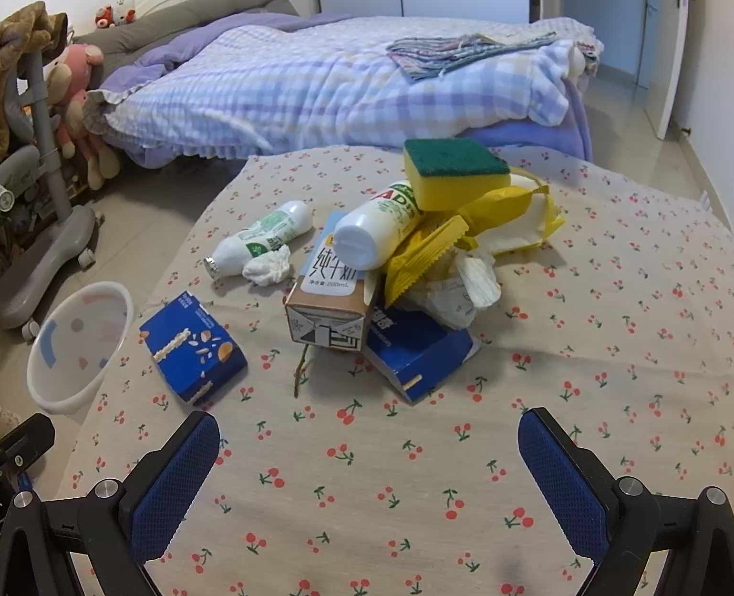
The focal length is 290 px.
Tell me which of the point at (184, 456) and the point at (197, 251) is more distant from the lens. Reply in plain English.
I'd go with the point at (197, 251).
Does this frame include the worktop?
Yes
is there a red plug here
No
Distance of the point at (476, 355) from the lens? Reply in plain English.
Roughly 22.6 centimetres from the viewpoint.
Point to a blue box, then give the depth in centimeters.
(192, 349), 22.2 centimetres
